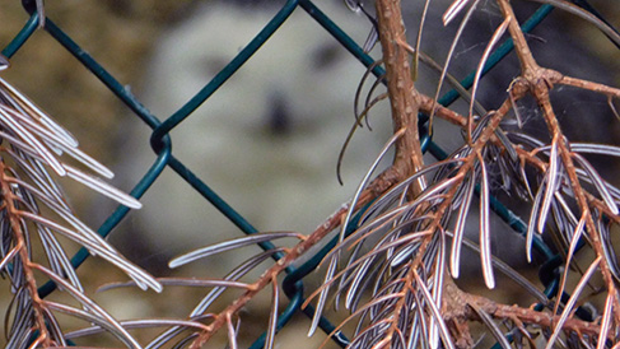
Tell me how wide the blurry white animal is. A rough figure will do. 210 millimeters
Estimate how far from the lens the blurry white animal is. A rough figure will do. 777 millimeters
